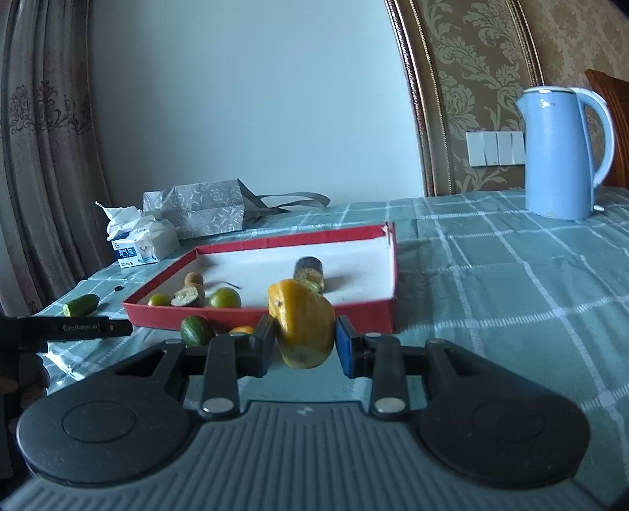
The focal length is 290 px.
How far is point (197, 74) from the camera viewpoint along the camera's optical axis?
82.7cm

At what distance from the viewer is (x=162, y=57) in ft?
2.725

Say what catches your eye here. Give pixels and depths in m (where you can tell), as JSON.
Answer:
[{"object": "pale blue electric kettle", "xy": [562, 153]}, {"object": "teal checked cloth", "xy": [511, 283], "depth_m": 0.246}]

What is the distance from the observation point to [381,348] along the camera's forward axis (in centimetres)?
8.6

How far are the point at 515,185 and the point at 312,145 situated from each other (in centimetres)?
59.3

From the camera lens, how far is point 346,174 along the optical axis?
825 millimetres

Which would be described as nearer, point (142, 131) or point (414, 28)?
point (414, 28)

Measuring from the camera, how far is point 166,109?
0.901 m

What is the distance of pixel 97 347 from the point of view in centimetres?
27.8

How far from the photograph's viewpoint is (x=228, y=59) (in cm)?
78.3

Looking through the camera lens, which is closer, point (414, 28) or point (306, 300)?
point (306, 300)

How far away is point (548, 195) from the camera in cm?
36.5

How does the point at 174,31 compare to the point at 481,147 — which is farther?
the point at 174,31

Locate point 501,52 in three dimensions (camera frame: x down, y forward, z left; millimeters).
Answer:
(-519, 502, -521)

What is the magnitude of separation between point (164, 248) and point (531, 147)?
76.0cm

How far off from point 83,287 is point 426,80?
0.936 m

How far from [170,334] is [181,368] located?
24.6 centimetres

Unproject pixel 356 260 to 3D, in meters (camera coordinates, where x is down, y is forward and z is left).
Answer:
(0.013, 0.373, -0.068)
